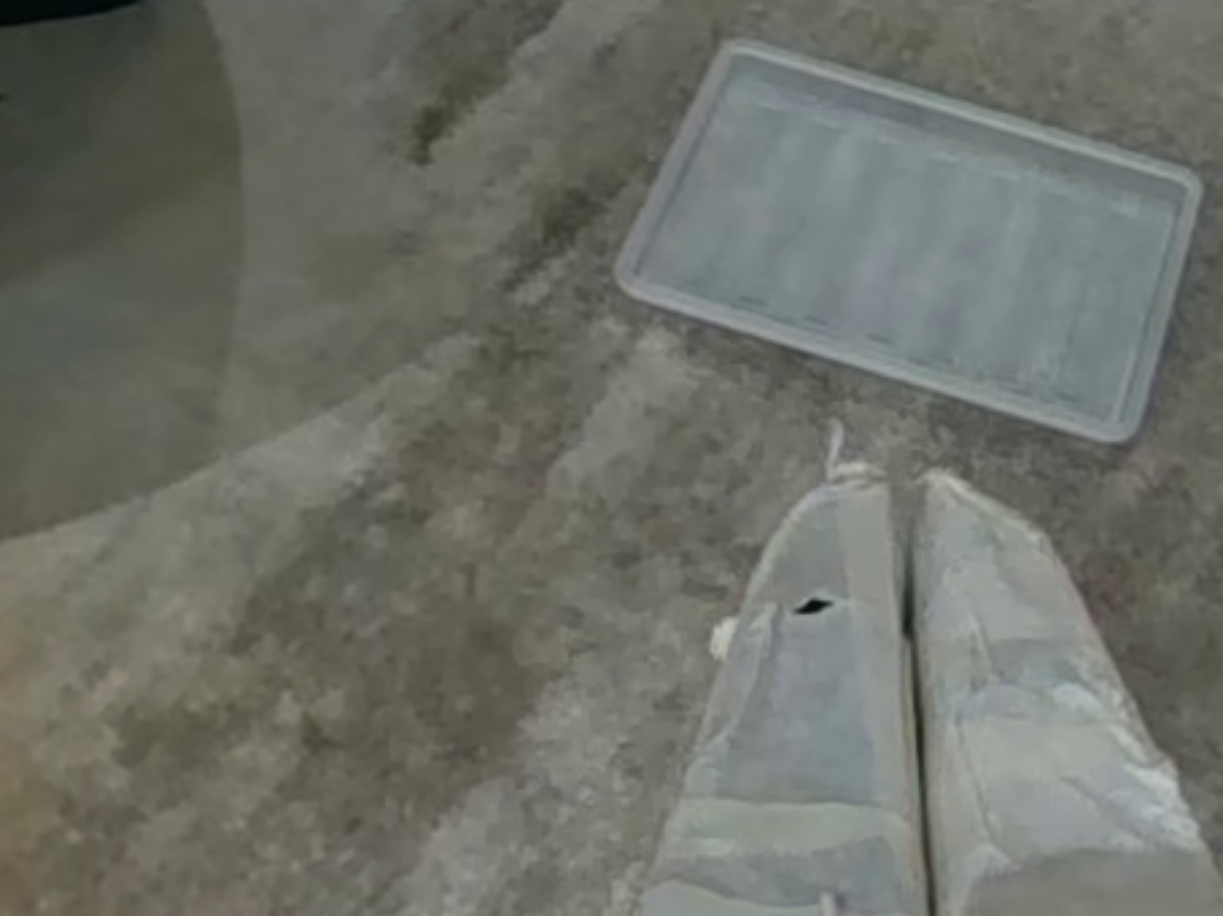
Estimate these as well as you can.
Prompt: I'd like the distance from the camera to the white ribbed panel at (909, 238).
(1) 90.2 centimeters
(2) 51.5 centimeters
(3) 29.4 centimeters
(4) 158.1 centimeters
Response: (1)

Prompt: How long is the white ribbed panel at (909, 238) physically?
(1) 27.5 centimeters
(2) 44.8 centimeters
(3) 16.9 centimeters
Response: (1)

